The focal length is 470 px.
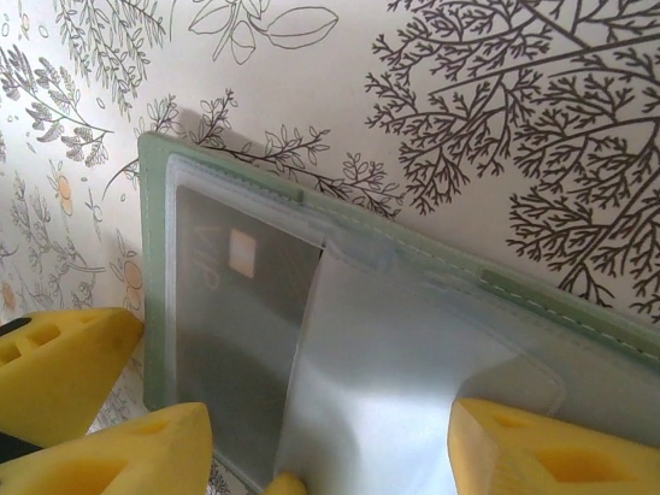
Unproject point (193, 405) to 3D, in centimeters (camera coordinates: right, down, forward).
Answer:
(-2.5, 2.9, 8.5)

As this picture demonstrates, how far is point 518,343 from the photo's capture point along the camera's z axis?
83mm

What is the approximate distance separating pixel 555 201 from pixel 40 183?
0.22m

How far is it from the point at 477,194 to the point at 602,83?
0.03 meters

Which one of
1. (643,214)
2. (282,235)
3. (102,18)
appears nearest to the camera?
(643,214)

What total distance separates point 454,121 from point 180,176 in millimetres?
76

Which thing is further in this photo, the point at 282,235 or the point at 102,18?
the point at 102,18

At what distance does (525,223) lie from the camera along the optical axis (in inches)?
3.22

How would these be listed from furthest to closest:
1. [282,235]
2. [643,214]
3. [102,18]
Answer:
[102,18]
[282,235]
[643,214]

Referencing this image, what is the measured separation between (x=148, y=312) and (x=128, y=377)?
6.3 centimetres

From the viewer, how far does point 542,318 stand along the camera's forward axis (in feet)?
0.26

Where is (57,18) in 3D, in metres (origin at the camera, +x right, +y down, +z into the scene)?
(-0.101, -0.084, 0.170)

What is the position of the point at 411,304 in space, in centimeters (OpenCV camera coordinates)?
(1.6, 1.1, 9.3)

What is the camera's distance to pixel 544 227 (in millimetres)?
80

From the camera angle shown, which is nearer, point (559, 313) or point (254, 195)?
point (559, 313)

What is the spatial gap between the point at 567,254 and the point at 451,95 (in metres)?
0.03

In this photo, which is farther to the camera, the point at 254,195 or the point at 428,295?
the point at 254,195

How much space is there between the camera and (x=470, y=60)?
0.08 m

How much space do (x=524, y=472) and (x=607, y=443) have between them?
1.7 centimetres

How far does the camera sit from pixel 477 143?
84 millimetres

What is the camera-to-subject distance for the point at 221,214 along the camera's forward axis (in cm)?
12.0

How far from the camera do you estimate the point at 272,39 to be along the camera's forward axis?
0.354 ft

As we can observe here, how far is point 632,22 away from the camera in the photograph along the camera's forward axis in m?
0.07
